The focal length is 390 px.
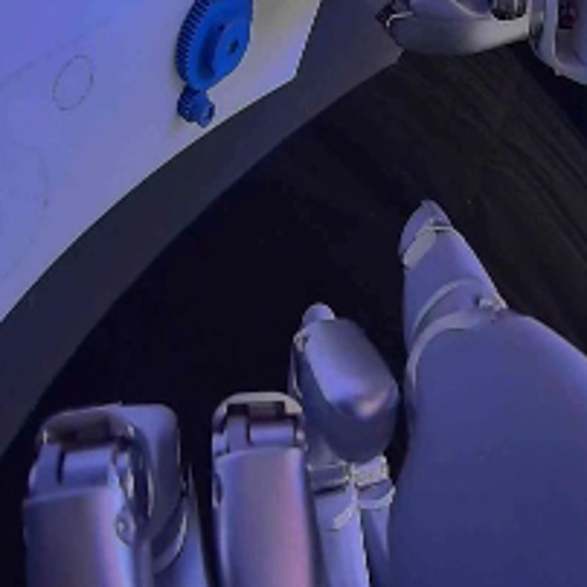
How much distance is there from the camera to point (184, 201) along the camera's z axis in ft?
1.22

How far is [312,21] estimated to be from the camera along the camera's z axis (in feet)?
1.16

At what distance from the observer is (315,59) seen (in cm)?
43.7

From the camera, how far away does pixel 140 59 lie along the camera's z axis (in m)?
0.21

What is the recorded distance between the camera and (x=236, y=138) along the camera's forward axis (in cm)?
39.3

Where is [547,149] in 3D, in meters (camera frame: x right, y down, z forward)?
(1.270, -0.666, 1.723)

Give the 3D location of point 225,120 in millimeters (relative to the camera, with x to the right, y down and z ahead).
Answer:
(-66, -124, 355)

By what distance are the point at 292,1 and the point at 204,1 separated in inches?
4.39

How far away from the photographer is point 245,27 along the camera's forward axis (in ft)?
0.81

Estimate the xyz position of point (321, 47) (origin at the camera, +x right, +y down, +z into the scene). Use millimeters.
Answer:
(18, -223, 427)

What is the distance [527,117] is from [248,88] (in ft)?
6.73

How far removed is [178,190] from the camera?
353 millimetres

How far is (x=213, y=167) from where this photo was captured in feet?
1.27

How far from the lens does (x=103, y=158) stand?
0.761ft

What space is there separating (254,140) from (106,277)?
20.2 centimetres
